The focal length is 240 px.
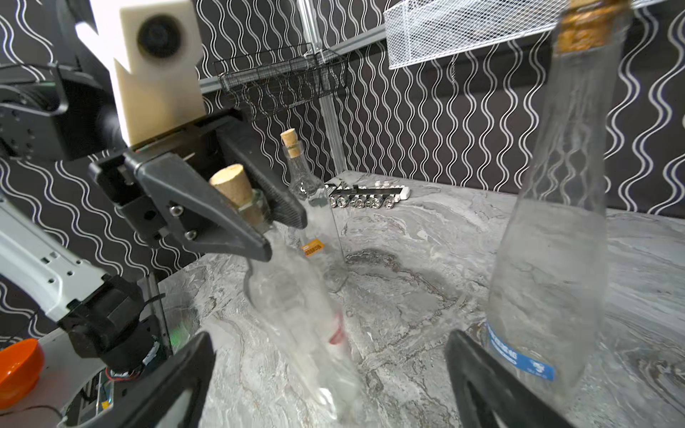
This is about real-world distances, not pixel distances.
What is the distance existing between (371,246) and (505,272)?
32.4cm

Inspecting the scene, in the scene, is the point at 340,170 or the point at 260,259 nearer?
the point at 260,259

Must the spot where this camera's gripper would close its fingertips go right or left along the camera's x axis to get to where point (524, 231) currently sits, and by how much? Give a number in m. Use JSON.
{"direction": "right", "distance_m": 0.148}

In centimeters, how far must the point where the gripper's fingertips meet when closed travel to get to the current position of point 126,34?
14.8

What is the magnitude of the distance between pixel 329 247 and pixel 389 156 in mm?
538

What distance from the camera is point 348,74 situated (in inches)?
32.35

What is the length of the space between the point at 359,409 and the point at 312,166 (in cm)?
77.9

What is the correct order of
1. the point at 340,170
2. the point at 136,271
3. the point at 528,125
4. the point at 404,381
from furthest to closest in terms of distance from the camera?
the point at 340,170 > the point at 136,271 > the point at 528,125 > the point at 404,381

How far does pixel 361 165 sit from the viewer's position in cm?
96.0

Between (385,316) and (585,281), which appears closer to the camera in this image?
(585,281)

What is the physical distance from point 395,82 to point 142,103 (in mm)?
711

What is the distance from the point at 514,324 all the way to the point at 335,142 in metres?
0.863

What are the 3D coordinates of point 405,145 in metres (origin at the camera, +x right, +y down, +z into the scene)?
(0.237, -0.193, 0.772)

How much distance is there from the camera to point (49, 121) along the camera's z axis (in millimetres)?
174

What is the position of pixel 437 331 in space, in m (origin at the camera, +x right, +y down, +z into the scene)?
(0.149, 0.161, 0.338)

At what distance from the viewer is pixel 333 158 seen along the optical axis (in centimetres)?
101.6

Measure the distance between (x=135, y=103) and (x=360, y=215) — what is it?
552 millimetres

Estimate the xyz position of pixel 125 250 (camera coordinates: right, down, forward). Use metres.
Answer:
(-0.526, 0.099, 0.611)

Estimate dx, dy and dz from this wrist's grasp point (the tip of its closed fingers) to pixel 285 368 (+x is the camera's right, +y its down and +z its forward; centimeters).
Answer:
(-6.7, 16.3, 25.0)

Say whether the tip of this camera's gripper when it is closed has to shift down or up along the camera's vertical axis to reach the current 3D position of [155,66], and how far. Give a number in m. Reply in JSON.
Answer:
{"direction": "up", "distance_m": 0.116}

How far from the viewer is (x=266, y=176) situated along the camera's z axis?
151 millimetres

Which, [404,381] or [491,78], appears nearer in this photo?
[404,381]

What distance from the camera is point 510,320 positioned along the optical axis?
8.32 inches

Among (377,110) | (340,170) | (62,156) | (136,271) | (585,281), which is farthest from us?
(340,170)

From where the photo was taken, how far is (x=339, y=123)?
0.954m

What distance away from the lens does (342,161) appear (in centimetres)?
101.3

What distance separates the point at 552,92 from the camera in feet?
0.472
